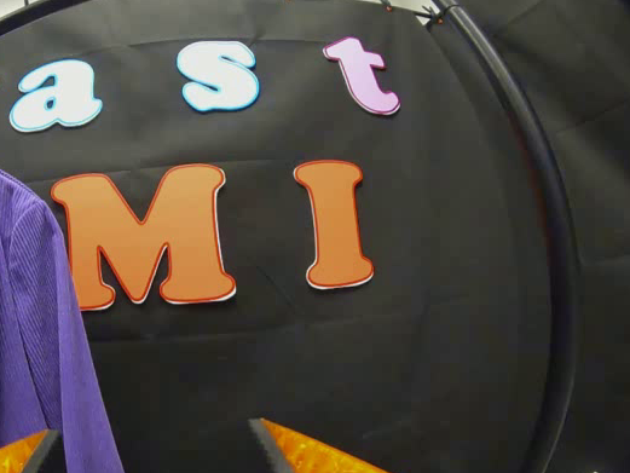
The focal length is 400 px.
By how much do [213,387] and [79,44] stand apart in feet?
3.521

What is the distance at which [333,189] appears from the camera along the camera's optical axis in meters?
0.910

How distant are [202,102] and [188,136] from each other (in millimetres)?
122

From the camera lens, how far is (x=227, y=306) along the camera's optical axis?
781 mm

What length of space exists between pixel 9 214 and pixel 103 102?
633 mm

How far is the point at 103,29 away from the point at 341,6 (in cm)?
77.7

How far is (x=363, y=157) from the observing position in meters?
0.962

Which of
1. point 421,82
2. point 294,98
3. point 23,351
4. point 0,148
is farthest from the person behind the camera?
point 421,82

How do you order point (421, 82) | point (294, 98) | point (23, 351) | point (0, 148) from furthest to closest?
point (421, 82)
point (294, 98)
point (0, 148)
point (23, 351)

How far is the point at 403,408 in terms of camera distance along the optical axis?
0.910 m

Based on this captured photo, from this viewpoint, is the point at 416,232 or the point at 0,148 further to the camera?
the point at 416,232

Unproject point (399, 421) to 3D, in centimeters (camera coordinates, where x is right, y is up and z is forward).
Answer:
(27.1, -51.5, 90.4)

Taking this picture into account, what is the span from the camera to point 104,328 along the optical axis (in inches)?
26.78

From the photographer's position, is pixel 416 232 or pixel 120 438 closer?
pixel 120 438

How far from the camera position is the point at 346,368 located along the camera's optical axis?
86.4 cm

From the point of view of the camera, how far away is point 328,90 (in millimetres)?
979

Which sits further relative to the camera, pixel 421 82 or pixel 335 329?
pixel 421 82

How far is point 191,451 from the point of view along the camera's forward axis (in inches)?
28.25

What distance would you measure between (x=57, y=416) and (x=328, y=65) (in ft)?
3.551

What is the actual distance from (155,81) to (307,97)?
38.5 centimetres

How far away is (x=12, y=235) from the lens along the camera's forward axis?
0.931ft

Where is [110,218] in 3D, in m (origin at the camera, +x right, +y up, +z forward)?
(-0.415, 0.048, 0.713)

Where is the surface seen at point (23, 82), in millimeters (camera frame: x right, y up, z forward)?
(-692, 492, 723)
